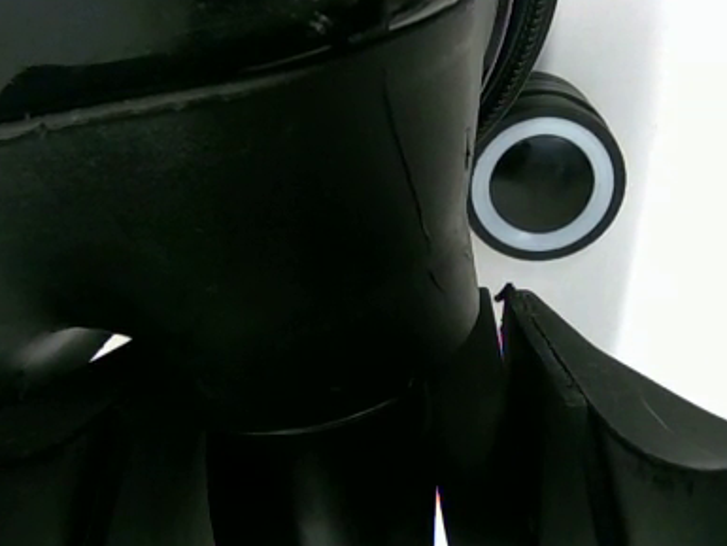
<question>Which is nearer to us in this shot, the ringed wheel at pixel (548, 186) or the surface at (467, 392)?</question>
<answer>surface at (467, 392)</answer>
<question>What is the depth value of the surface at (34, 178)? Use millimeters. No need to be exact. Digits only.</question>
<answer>84</answer>
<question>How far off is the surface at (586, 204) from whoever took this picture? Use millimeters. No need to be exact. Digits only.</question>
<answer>237</answer>
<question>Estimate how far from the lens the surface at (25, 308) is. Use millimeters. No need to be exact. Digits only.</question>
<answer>98</answer>
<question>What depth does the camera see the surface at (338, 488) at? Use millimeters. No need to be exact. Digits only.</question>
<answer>114</answer>
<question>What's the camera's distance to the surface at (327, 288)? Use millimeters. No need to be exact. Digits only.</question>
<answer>95</answer>
